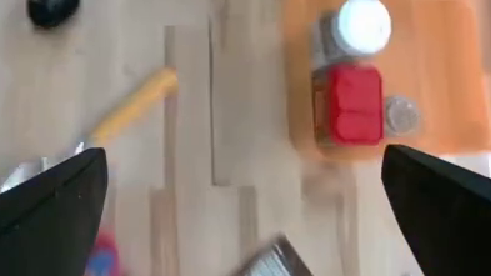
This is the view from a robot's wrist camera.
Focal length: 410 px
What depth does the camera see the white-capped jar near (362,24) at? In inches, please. Close to 12.3 inches.
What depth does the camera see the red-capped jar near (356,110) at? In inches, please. Close to 12.9 inches.
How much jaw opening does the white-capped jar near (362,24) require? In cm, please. About 4.0 centimetres across.
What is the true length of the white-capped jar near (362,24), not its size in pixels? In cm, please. Estimated 6.3 centimetres.
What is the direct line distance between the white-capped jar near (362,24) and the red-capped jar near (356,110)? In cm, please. Straight line: 6.9 centimetres.
